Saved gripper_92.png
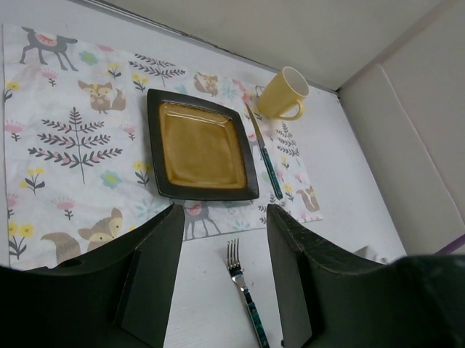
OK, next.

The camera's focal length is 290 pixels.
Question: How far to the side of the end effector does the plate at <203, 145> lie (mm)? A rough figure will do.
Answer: left: 48 mm

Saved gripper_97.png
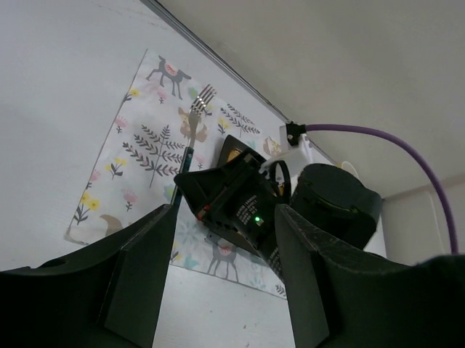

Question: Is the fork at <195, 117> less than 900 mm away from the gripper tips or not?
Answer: yes

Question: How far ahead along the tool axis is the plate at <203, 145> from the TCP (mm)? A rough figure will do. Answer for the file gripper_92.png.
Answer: approximately 284 mm

